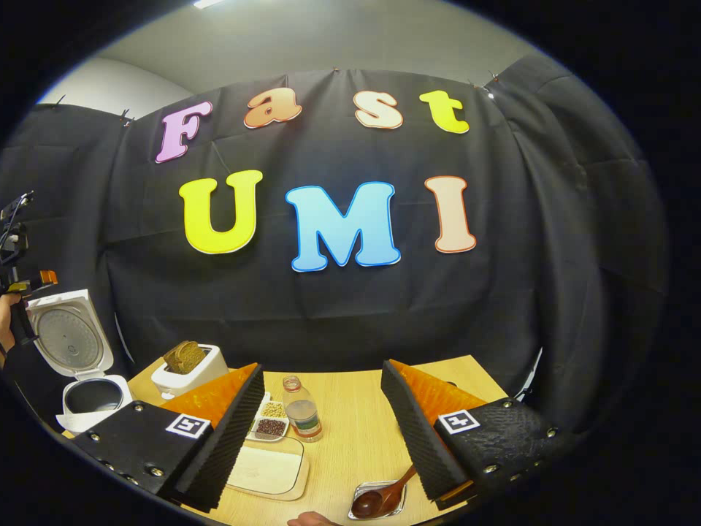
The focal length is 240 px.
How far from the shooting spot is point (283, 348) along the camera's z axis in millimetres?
743

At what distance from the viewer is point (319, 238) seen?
2.424ft

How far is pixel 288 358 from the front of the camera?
0.744 metres

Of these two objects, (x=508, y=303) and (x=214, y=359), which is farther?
(x=508, y=303)

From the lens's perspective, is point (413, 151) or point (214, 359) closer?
point (214, 359)

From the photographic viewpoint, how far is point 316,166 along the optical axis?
2.378 feet

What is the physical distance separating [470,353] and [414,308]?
33.7 centimetres

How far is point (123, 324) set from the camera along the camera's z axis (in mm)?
582

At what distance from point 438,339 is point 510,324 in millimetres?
319

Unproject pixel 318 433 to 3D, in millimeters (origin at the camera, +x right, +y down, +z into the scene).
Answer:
(-52, 401, 363)

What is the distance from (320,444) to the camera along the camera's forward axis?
1.158ft

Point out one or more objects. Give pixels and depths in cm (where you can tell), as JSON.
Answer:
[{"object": "flat cream tray", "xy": [265, 470]}, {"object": "rice cooker", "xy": [85, 401]}, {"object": "wooden table", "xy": [355, 439], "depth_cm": 36.8}, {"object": "small bottle", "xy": [303, 411], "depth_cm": 33.7}, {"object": "white toaster", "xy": [191, 379], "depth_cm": 35.9}, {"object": "small metal tray", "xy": [400, 505]}]

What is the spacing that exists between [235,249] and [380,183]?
540 millimetres

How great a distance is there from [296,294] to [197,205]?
1.657 ft

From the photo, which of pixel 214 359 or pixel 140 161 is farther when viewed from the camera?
pixel 140 161

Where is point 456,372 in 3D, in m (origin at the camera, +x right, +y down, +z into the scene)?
(0.320, 0.351, 0.566)

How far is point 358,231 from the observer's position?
0.740 metres

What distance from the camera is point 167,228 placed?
66.3cm
